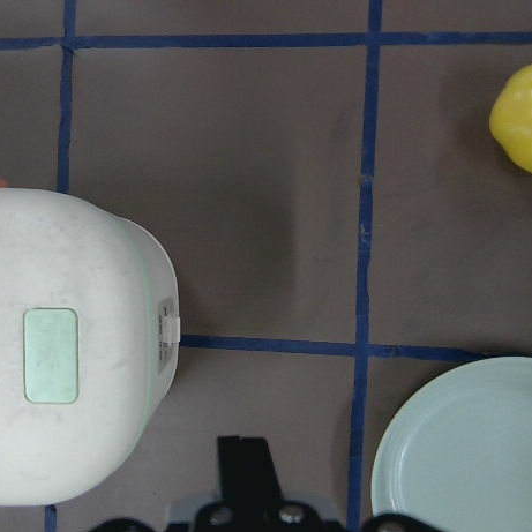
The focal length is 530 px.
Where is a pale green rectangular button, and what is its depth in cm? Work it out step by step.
Position in the image: (51, 328)
Opposite edges: (51, 308), (51, 402)
Size in the image = 402 - 308 = 94 px
True size ≈ 4.4 cm
Depth = focal length * true size / size in the image = 530 * 4.4 / 94 = 24.8 cm
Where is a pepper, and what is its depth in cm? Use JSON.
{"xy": [527, 121], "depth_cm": 36.3}
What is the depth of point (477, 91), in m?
0.403
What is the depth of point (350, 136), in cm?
41.5
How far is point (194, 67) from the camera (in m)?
0.428
